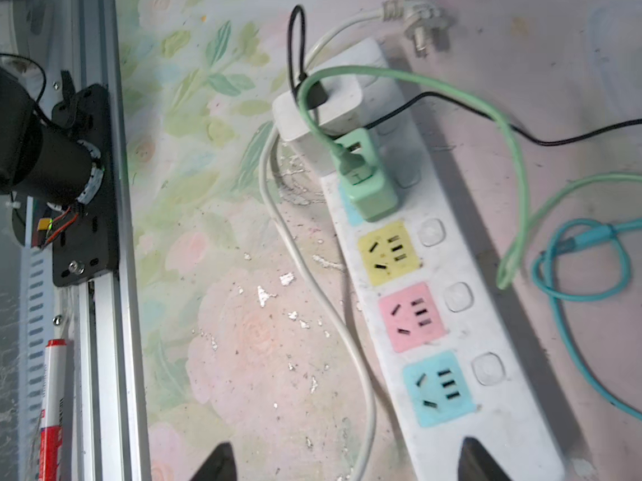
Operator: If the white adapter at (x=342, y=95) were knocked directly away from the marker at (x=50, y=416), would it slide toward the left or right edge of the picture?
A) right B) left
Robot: A)
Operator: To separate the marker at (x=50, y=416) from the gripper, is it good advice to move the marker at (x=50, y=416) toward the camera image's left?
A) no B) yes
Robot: B)
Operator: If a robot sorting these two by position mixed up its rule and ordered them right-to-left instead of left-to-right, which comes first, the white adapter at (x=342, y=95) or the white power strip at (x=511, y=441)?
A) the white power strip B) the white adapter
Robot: A)
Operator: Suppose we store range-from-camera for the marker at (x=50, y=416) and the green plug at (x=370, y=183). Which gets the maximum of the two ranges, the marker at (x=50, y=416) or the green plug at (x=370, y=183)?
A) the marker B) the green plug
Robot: A)
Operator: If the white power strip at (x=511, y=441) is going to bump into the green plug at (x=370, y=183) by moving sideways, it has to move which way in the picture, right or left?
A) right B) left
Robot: B)
